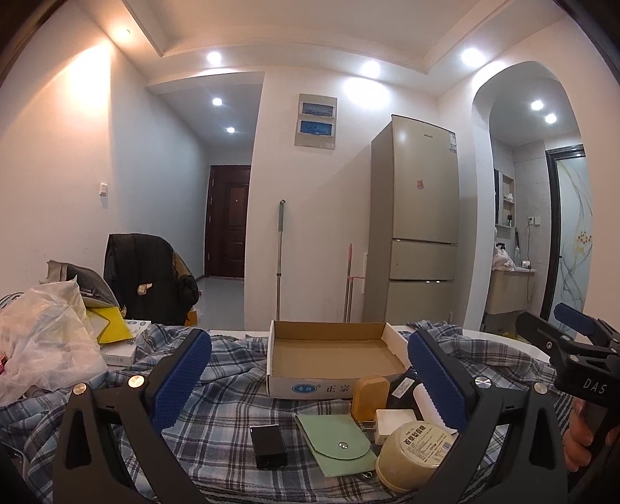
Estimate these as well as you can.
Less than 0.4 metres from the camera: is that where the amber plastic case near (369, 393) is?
Yes.
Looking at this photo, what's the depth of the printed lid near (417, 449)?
Approx. 0.14 metres.
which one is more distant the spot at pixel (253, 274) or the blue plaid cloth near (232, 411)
The spot at pixel (253, 274).
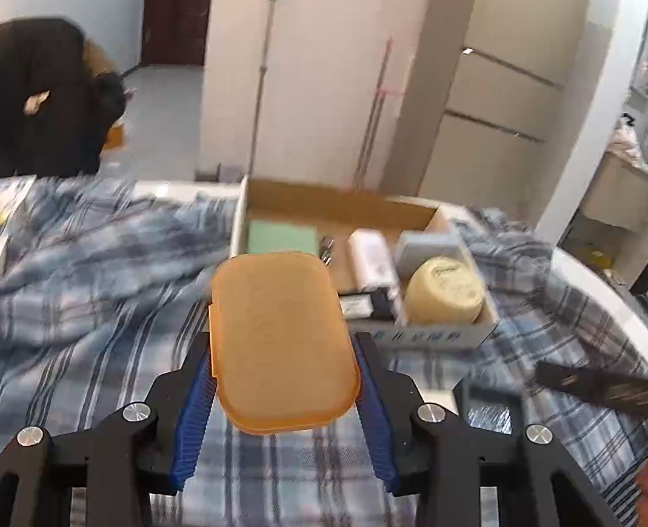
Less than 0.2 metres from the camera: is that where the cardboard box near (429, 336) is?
No.
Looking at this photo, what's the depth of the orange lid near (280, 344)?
Approx. 0.11 metres.
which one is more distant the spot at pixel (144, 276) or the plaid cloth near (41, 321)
The spot at pixel (144, 276).
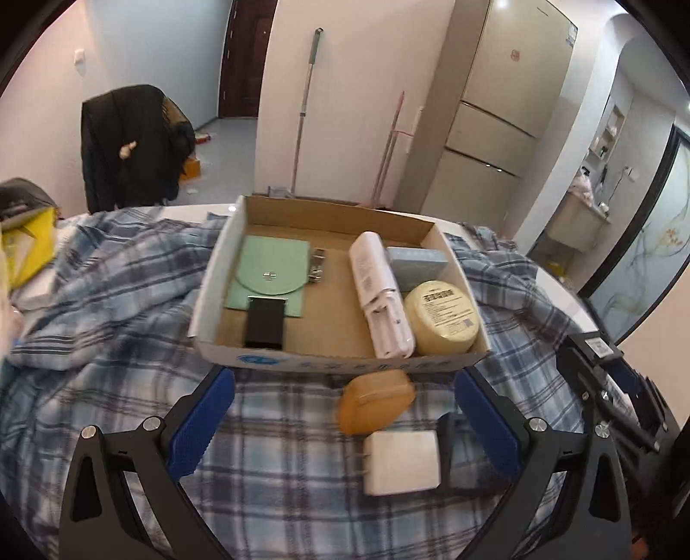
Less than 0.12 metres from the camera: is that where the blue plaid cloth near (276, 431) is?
No.
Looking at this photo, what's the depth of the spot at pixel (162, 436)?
Approx. 0.06 metres.
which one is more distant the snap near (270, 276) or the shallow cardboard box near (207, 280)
The snap.
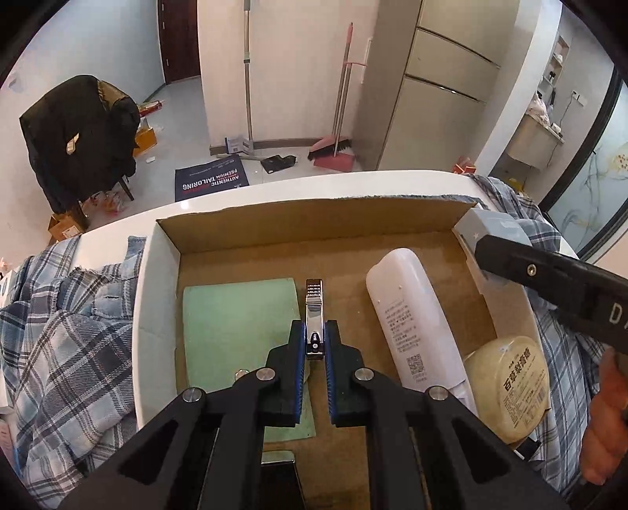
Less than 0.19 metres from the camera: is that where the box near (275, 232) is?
Yes.
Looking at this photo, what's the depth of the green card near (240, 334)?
Approx. 0.13 metres.
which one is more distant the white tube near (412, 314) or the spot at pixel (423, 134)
The spot at pixel (423, 134).
